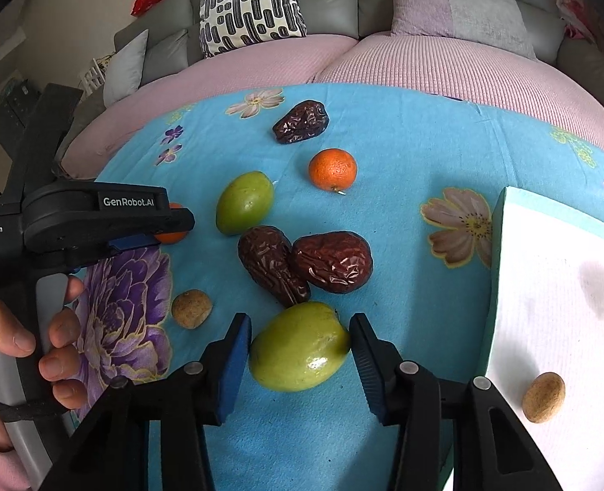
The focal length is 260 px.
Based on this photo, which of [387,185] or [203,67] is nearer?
[387,185]

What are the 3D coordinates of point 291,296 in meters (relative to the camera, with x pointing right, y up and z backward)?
(-0.005, -0.027, -0.135)

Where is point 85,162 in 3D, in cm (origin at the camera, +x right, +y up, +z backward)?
(-98.2, 39.4, -81.4)

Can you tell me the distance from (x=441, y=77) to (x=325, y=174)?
1.009 feet

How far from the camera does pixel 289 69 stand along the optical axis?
1.414ft

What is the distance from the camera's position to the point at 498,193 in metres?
0.15

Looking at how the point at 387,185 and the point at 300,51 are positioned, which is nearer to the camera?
the point at 387,185

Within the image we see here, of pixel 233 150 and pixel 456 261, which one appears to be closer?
pixel 456 261

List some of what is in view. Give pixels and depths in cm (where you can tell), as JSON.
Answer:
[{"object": "white tray", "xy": [550, 301]}, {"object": "green fruit", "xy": [299, 347], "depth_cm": 10.0}, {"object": "brown round fruit", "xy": [544, 397]}]

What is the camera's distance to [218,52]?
65.3cm

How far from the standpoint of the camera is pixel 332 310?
113 mm

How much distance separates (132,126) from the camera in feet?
1.93

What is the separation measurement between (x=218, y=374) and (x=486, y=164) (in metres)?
0.24

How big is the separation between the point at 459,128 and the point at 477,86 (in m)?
0.17

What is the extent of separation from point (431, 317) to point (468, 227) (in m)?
0.07

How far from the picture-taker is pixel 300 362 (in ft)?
0.32

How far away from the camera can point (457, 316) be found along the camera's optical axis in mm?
119

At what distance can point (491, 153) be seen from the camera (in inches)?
6.94
